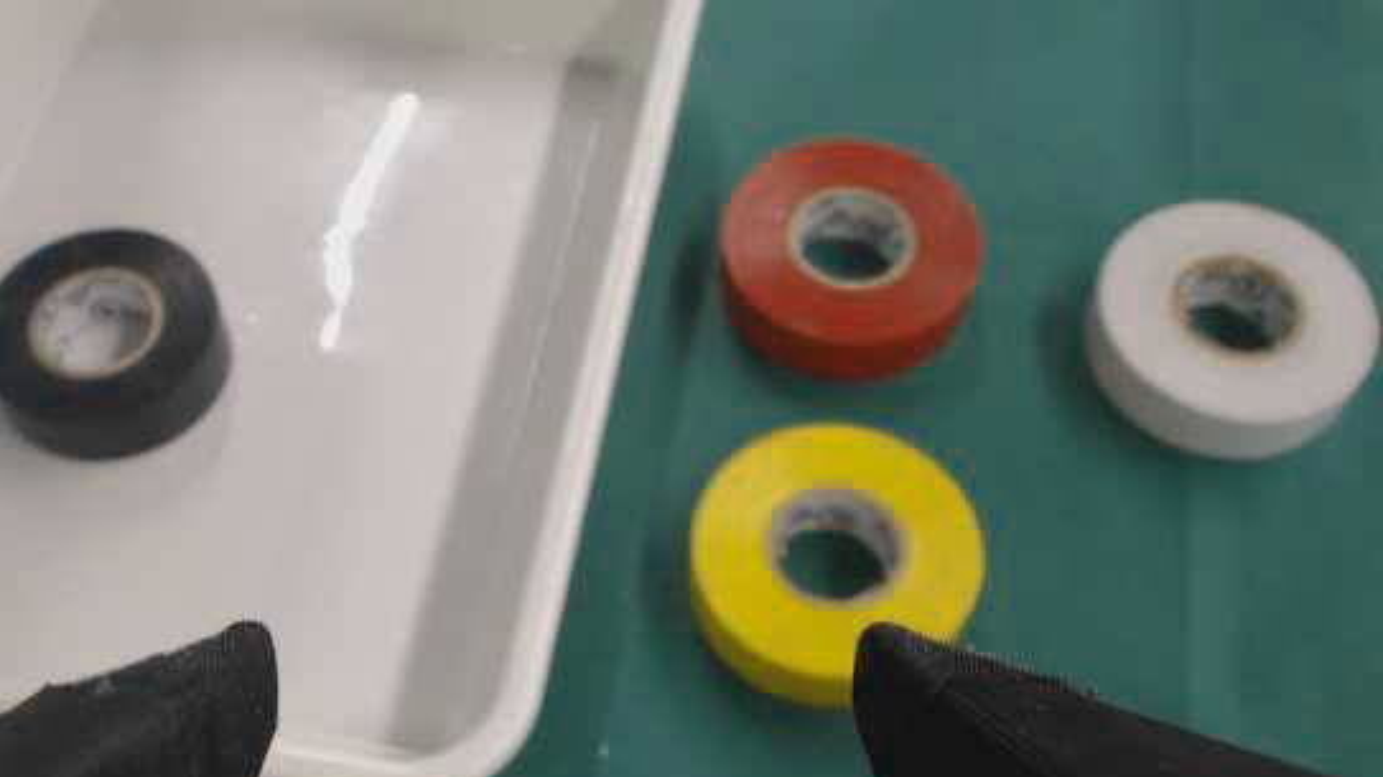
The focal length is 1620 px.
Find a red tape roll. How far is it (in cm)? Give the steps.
Pixel: (849, 197)
Edge pixels: (724, 259), (981, 259)
Size in the image = 981 - 724 = 257 px
True size ≈ 7.2 cm
Depth = focal length · true size / size in the image = 1620 · 7.2 / 257 = 45.4 cm
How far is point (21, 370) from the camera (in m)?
0.438
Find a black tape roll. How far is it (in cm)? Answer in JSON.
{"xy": [100, 332], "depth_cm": 46.0}
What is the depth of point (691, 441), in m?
0.453
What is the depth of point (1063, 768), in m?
0.114
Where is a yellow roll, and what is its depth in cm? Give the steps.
Pixel: (818, 477)
Edge pixels: (704, 634), (952, 478)
Size in the image = √((952 - 704)² + (634 - 478)²) = 293 px
True size ≈ 7.8 cm
Depth = focal length · true size / size in the image = 1620 · 7.8 / 293 = 43.1 cm
